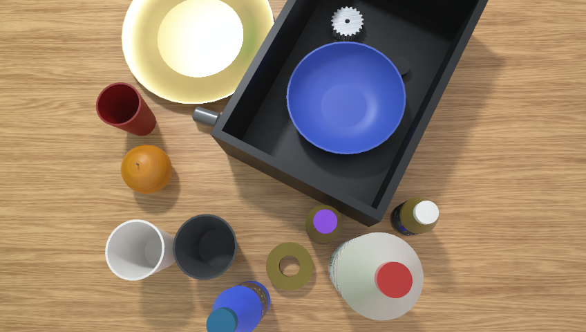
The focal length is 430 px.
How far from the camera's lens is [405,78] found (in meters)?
0.729

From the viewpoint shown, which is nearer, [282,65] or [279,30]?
[279,30]

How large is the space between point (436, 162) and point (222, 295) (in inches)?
15.63

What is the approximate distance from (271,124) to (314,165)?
0.101m

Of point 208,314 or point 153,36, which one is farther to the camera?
point 153,36

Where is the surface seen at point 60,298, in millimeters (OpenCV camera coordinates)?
(-365, 208, 682)

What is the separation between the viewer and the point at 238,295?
20.42 inches

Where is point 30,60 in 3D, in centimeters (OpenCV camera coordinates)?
(-46.3, -18.6, 76.7)

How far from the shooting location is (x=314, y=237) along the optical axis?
0.579 metres

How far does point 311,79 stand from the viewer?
0.719 meters

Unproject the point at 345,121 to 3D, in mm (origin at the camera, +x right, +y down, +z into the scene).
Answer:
(86, -73, 714)

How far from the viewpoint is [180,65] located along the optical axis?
74.9 cm

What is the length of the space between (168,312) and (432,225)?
417mm

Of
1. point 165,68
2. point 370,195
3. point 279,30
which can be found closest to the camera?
point 279,30

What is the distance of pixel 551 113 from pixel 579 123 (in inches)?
1.82

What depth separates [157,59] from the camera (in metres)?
0.751

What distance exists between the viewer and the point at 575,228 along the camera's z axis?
673 millimetres

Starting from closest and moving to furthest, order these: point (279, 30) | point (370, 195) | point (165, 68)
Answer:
point (279, 30) → point (370, 195) → point (165, 68)

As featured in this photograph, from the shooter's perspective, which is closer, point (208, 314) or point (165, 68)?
point (208, 314)

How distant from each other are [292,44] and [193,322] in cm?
47.5

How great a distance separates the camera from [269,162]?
0.590 meters

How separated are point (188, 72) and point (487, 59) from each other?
0.508 meters

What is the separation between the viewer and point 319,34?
29.60 inches
